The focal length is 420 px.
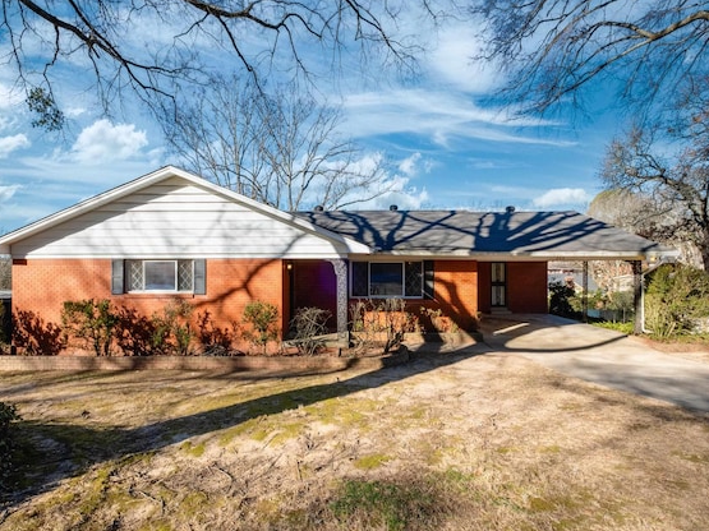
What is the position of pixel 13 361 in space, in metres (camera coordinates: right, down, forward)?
(-8.23, 2.33, 9.77)

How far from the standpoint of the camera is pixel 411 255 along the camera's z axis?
12.7 metres

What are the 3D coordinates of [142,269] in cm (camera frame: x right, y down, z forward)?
(-557, 12, 1074)

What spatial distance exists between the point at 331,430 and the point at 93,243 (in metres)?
8.44

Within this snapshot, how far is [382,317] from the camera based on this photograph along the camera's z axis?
44.4 feet

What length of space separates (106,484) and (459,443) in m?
4.05

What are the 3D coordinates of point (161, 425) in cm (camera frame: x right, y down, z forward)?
(-283, 235, 603)

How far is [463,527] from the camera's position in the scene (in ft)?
11.7

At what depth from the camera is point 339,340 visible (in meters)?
11.1

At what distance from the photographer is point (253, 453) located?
5.05 meters

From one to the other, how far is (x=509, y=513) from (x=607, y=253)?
10974 mm

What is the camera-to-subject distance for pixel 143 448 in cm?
521

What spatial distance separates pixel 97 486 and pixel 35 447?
5.71 ft

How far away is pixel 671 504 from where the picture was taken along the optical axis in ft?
13.0

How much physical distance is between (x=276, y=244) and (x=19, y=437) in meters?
6.50

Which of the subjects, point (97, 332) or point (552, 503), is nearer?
point (552, 503)

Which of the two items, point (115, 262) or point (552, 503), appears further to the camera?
point (115, 262)

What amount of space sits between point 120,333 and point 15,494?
713 centimetres

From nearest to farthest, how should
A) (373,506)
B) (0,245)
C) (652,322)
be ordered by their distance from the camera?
(373,506)
(0,245)
(652,322)

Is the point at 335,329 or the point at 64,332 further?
the point at 335,329

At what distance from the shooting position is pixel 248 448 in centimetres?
519

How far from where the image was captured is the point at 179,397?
7.46 metres

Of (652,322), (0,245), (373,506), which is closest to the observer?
(373,506)
